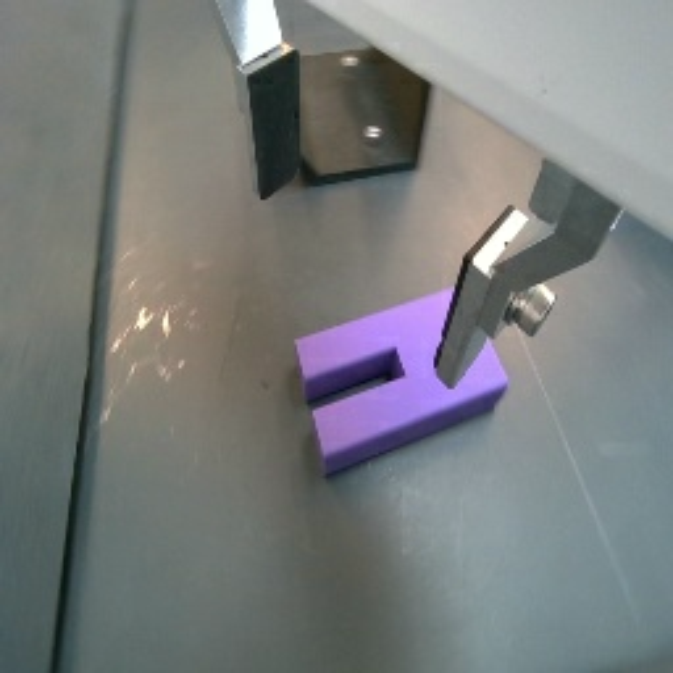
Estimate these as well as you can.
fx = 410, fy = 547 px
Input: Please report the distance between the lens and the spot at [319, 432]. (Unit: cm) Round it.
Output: around 20 cm
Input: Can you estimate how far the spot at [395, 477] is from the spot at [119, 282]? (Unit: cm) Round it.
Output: around 19 cm
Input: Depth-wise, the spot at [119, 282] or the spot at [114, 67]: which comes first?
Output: the spot at [119, 282]
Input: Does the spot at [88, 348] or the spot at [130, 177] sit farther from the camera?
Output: the spot at [130, 177]
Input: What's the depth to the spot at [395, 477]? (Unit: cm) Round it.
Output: around 21 cm
